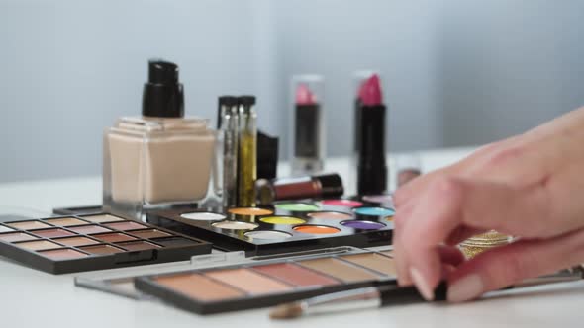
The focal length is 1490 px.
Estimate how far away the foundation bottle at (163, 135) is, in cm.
89.4
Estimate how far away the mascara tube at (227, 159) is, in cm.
92.0
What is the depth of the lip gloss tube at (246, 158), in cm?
92.4
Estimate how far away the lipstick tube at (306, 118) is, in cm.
111.6
